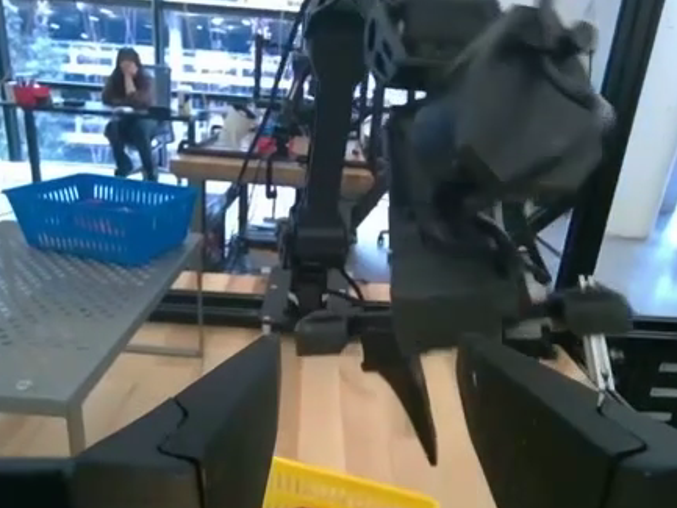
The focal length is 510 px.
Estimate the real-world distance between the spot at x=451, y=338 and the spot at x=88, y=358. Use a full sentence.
From the spot at x=451, y=338 to the spot at x=88, y=358 it is 22.8 cm.
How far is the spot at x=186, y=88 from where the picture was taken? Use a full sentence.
The spot at x=186, y=88 is at a depth of 382.5 cm.
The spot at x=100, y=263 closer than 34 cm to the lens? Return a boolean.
False
